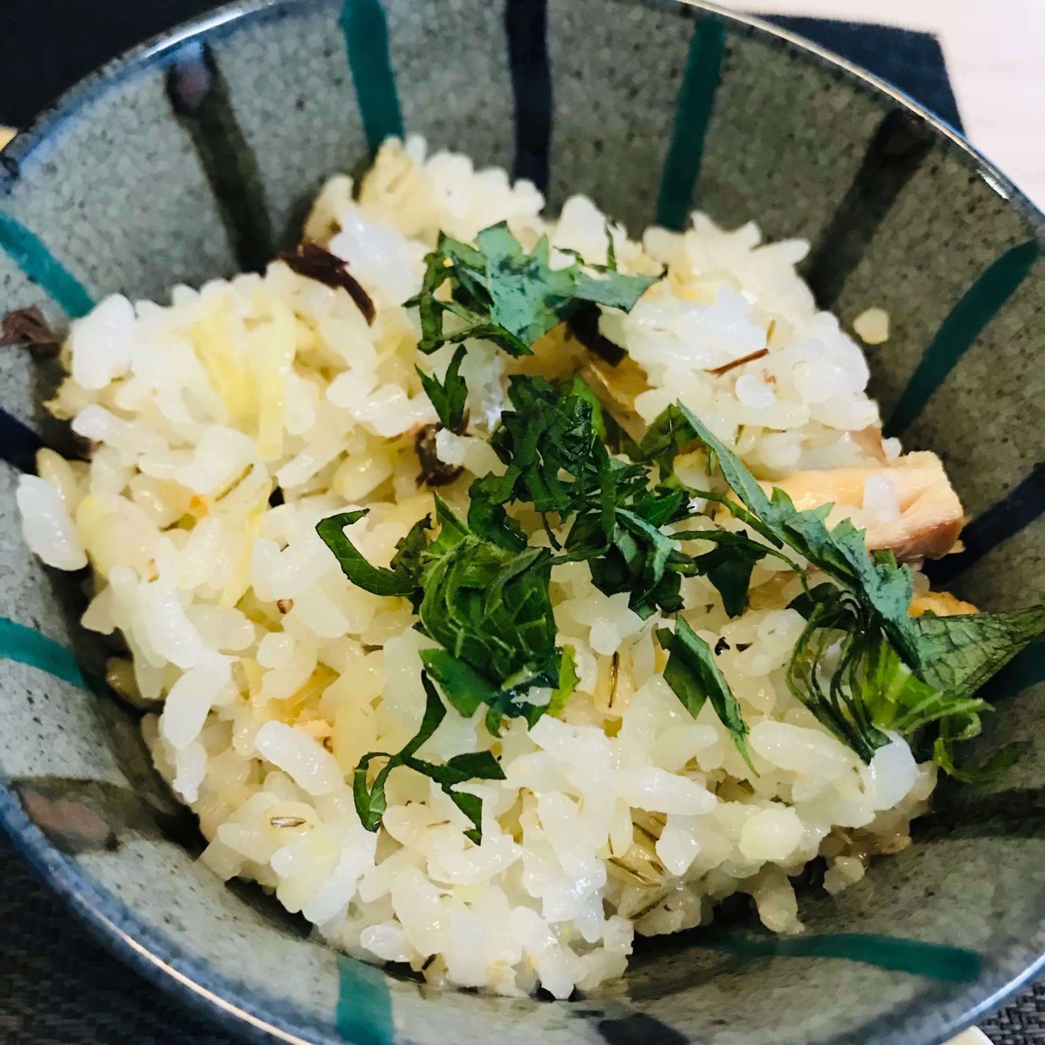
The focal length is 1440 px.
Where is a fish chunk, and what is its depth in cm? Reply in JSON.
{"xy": [912, 503], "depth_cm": 16.0}
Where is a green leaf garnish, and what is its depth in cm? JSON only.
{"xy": [510, 290], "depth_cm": 16.8}
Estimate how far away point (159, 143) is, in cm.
16.9
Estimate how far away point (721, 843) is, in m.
0.148
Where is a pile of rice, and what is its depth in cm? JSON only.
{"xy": [350, 653], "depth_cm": 15.6}
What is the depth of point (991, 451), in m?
0.165
